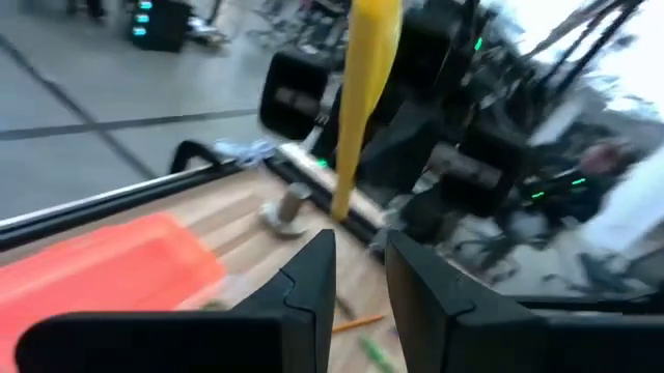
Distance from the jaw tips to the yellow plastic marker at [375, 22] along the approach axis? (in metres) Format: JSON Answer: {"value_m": 0.024}
